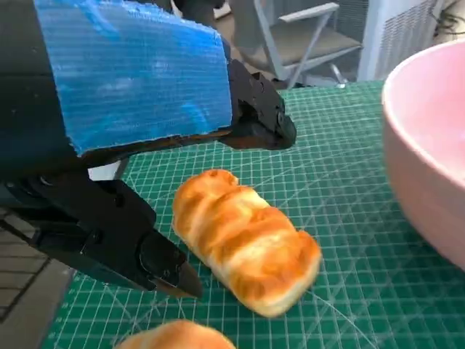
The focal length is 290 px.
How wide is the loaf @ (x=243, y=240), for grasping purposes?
5.4cm
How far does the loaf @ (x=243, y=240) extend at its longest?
10.5cm
